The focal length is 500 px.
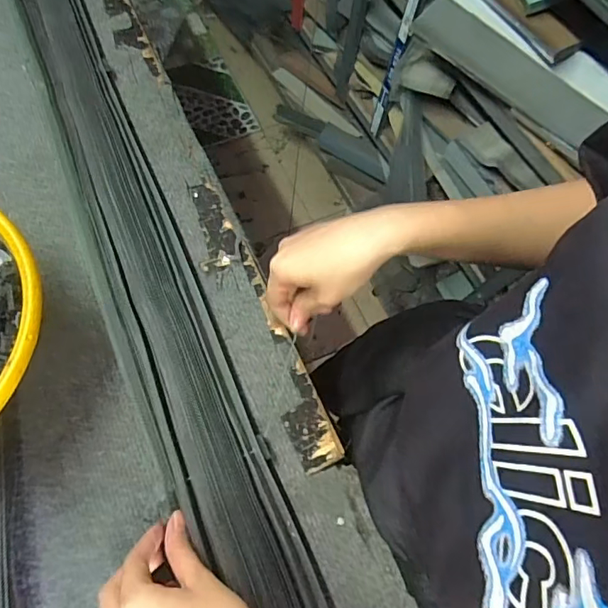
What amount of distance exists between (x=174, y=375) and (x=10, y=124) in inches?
14.32

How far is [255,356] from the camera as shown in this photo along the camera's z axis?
44.6 centimetres

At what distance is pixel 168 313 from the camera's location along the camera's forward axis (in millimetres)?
436

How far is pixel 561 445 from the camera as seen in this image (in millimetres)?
231

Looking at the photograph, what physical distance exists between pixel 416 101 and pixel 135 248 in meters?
0.77

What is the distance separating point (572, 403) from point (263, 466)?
9.60 inches

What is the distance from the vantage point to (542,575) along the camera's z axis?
0.742ft

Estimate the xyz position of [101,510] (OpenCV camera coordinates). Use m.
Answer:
(-0.158, 0.159, 0.387)

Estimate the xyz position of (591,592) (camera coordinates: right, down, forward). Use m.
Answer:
(0.102, 0.103, 0.203)

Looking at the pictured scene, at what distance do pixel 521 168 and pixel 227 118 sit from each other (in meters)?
1.36

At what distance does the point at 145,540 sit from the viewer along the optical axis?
36.3 cm

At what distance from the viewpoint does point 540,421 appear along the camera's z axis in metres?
0.24

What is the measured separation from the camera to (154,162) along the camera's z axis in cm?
52.1

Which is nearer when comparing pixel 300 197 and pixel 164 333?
pixel 164 333

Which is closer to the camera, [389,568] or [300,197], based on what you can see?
[389,568]

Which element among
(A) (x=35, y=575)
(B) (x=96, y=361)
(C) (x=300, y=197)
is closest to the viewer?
(A) (x=35, y=575)

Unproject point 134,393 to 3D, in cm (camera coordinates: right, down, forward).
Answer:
(-14.6, 7.5, 41.9)

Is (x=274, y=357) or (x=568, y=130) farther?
(x=568, y=130)

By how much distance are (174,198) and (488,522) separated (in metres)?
0.39

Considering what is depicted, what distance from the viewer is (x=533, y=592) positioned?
22.7cm

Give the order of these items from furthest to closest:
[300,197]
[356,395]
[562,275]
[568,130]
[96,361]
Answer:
[300,197]
[568,130]
[356,395]
[96,361]
[562,275]

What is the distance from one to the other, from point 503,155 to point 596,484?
2.458 ft

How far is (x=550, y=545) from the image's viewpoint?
0.748ft
